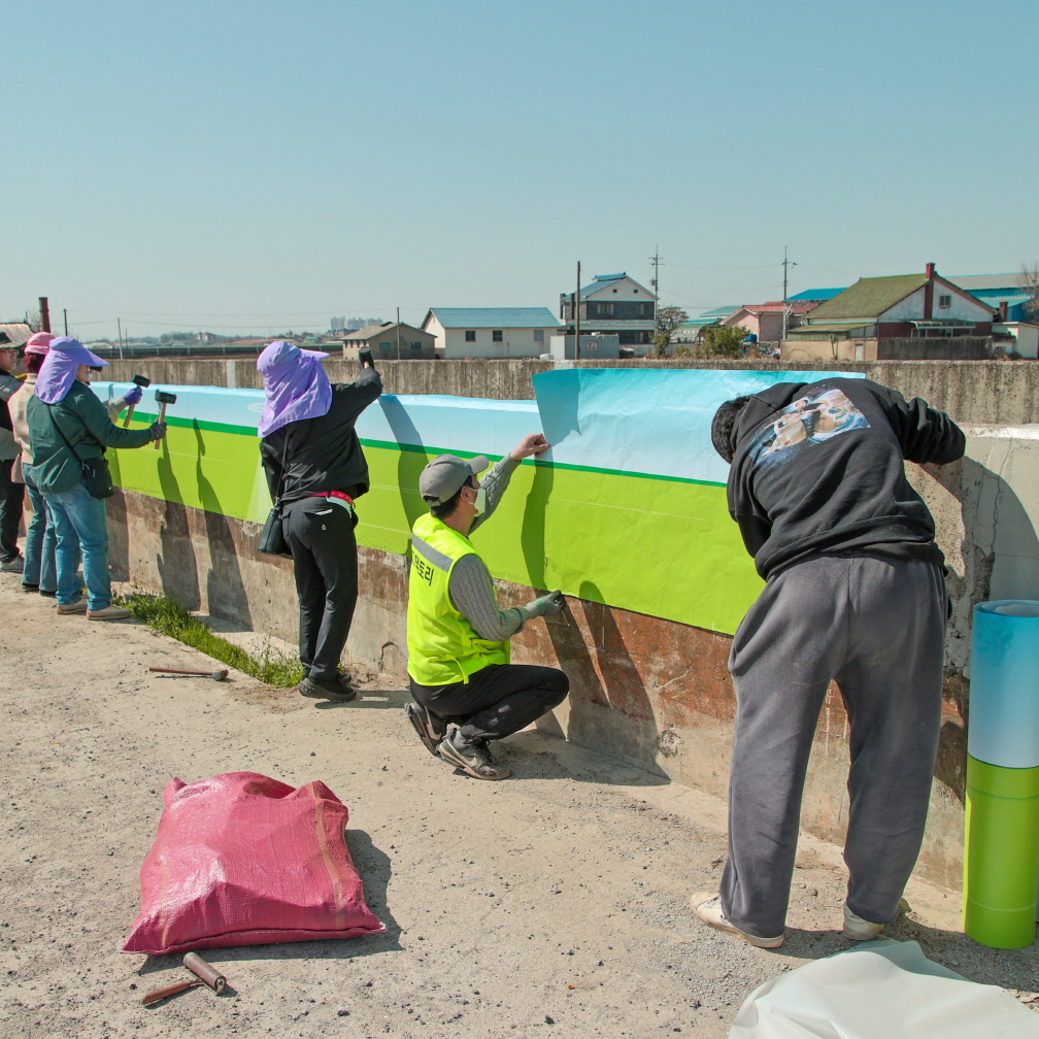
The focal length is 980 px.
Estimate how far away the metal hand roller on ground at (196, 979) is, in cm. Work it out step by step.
Edges: (139, 1000), (227, 987)
Real size ≈ 23.5 cm
Size in the image = sqrt((227 - 139)^2 + (1000 - 987)^2) = 89 px
Depth = focal length * real size / size in the image = 980 * 23.5 / 89 = 258.8 cm
